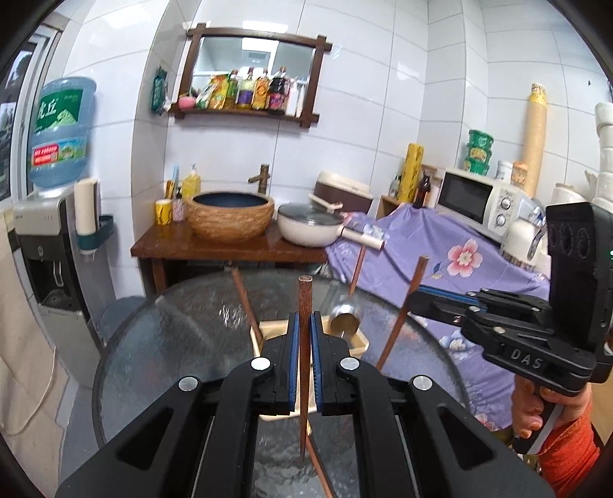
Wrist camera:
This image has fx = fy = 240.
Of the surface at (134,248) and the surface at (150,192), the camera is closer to the surface at (134,248).
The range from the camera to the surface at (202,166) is 1.08 meters.
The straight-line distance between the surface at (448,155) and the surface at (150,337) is 1.51 meters.
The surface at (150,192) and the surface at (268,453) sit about 1.09 meters from each other.
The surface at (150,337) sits 0.40 meters from the camera.
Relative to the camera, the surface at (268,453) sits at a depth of 0.25 meters.
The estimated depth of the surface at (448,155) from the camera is 1.06 meters.
